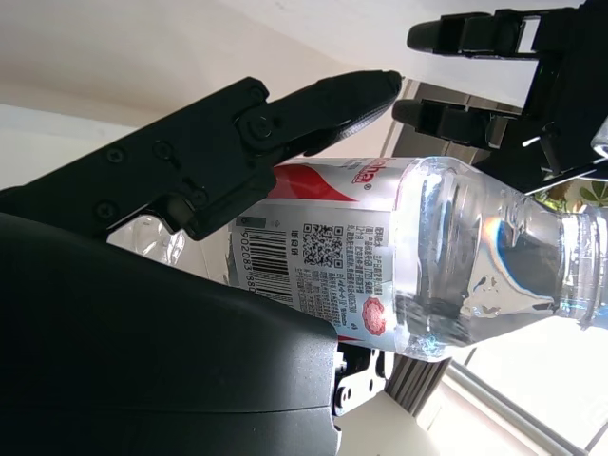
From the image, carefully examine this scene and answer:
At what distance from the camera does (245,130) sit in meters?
0.086

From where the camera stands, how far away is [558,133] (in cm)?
16.8

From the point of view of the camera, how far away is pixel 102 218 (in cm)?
7.1

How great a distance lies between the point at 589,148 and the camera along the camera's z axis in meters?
0.162

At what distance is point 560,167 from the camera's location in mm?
168

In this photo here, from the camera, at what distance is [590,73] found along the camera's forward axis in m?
0.166

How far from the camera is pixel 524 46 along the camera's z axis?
22.8cm

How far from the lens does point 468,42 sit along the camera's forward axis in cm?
23.6

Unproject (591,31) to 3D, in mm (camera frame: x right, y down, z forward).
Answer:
(128, -91, 170)

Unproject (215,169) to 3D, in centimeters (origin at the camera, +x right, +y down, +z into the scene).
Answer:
(-2.1, -1.3, 8.2)

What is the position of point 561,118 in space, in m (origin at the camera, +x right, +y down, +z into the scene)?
(0.114, -0.050, 0.169)

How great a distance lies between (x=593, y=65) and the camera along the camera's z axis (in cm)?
16.6
